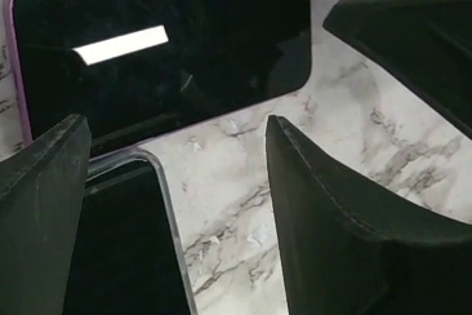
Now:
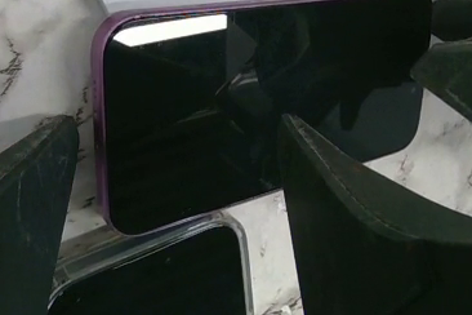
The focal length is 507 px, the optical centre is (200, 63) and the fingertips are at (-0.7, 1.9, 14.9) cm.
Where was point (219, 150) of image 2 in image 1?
[128, 92]
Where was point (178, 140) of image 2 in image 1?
[88, 84]
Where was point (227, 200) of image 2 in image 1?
[141, 137]
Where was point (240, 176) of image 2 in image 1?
[149, 114]
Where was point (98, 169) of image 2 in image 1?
[21, 116]
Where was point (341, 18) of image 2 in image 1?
out of view
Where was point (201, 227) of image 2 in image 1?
[121, 161]
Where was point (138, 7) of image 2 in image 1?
out of view
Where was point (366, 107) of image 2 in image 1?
[261, 52]
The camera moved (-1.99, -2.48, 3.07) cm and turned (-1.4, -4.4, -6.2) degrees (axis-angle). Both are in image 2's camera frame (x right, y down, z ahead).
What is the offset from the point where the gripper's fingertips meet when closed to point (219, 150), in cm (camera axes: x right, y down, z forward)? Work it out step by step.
In image 1: (128, 92)
Lens distortion: small
With the camera's turn undone = (128, 92) rotated by (1.4, 4.4, 6.2) degrees = (165, 74)
Disparity in y = 74 - 150 = -76 px
Pixels from centre = 74 - 63 = 11 px
Depth = (focal length * move down - pixels from centre * move ahead) / disparity = (507 * (-2.48) - 11 * 3.07) / (-76) = (-1257.36 - 33.77) / (-76) = -1291.13 / (-76) = 17.0 cm
Right of the camera = (x - centre x) * depth / focal length = (219 - 200) * 17.0 / 507 = 0.6 cm
Down from the camera = (y - centre y) * depth / focal length = (150 - 63) * 17.0 / 507 = 2.9 cm
From the fingertips = (right, down, depth) - fingertips = (0.6, 2.9, 17.0) - (-0.7, 1.9, 14.9) = (1.3, 1.0, 2.1) cm
Is that point where the fingertips would close? no
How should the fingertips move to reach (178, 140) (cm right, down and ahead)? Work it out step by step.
In image 1: (88, 84)
Lens distortion: small
With the camera's turn undone = (88, 84) rotated by (1.4, 4.4, 6.2) degrees = (127, 61)
Disparity in y = 61 - 140 = -79 px
Pixels from centre = 61 - 63 = -2 px
Depth = (focal length * move down - pixels from centre * move ahead) / disparity = (507 * (-2.48) - (-2) * 3.07) / (-79) = (-1257.36 - (-6.14)) / (-79) = -1251.22 / (-79) = 15.8 cm
Right of the camera = (x - centre x) * depth / focal length = (178 - 200) * 15.8 / 507 = -0.7 cm
Down from the camera = (y - centre y) * depth / focal length = (140 - 63) * 15.8 / 507 = 2.4 cm
From the fingertips = (right, down, depth) - fingertips = (-0.7, 2.4, 15.8) - (-0.7, 1.9, 14.9) = (0.0, 0.5, 0.9) cm
Is that point where the fingertips would close? maybe
